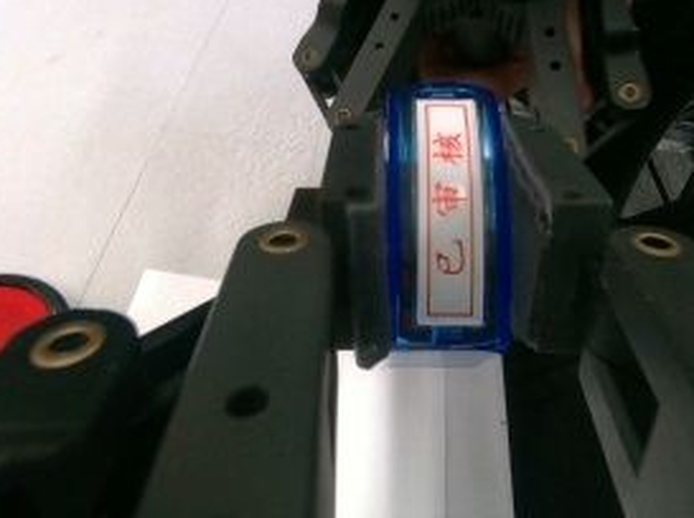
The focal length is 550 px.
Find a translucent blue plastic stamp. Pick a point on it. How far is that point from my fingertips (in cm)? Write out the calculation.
Where the fingertips would meet: at (425, 189), depth: about 10.8 cm
Translucent blue plastic stamp: at (448, 217), depth: about 8.8 cm
Ahead = object depth - fingertip depth = 8.8 - 10.8 = -2.0 cm
Right of the fingertips: about 0.3 cm
Down from the fingertips: about 0.5 cm
Straight-line distance = sqrt(ahead^2 + right^2 + down^2) = sqrt((-2.0)^2 + 0.3^2 + 0.5^2) = 2.1 cm
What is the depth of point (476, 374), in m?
0.262
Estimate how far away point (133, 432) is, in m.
0.061
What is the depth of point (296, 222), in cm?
8.3
